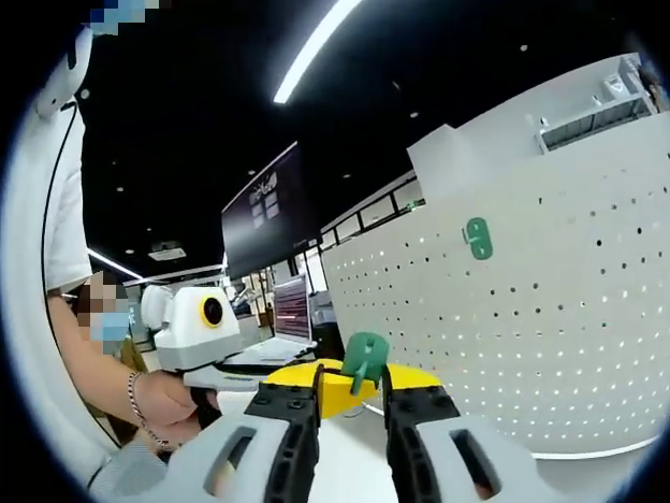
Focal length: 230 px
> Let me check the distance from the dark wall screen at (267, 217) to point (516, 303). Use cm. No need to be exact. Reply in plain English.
I'd say 75cm.
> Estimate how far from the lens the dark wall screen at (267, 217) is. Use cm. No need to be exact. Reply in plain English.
Looks like 77cm.
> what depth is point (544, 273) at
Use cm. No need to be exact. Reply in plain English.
Roughly 14cm from the viewpoint.
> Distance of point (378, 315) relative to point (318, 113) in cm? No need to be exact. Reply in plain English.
Estimated: 257cm.
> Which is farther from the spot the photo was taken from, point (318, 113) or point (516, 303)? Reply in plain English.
Looks like point (318, 113).
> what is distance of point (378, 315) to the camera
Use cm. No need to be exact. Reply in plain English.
Somewhere near 36cm.
